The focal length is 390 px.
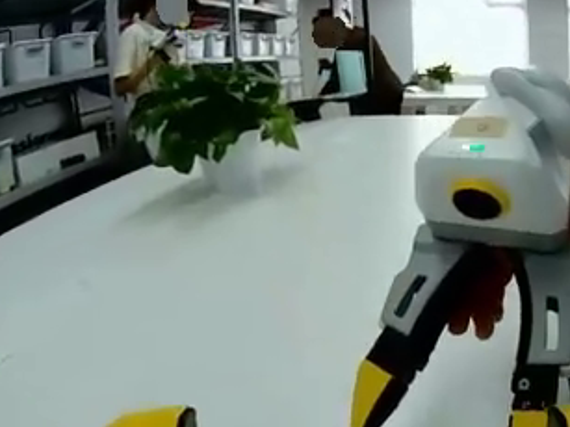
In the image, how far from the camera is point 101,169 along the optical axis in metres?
2.632

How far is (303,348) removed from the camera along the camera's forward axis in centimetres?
34.0

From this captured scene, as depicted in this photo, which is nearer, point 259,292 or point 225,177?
point 259,292

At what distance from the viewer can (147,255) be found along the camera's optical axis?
601 mm

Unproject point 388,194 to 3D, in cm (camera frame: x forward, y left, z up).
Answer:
(70.6, -19.0, 3.7)

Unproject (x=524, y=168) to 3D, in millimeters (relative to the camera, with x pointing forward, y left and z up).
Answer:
(134, -93, 19)

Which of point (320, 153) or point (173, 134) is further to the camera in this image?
point (320, 153)

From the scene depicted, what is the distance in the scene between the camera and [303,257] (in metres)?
0.513

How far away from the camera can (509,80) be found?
0.491ft

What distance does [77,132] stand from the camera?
8.312ft

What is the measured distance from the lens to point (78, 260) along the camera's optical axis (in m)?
0.630

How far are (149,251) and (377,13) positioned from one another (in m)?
5.661

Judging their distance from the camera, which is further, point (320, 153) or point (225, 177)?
point (320, 153)

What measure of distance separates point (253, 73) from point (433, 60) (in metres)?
5.057

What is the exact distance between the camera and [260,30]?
14.233ft

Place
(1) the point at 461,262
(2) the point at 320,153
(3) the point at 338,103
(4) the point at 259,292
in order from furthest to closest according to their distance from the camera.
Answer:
1. (3) the point at 338,103
2. (2) the point at 320,153
3. (4) the point at 259,292
4. (1) the point at 461,262

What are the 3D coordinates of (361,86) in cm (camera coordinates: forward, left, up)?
(207.9, -39.6, 71.0)

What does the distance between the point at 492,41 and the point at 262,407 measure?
5.729m

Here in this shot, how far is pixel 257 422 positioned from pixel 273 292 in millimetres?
189

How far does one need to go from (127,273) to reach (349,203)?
394 mm

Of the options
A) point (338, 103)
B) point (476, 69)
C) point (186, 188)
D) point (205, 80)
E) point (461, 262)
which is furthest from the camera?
point (476, 69)

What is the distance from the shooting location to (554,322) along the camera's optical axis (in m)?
0.145

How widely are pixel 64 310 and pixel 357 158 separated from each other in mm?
786
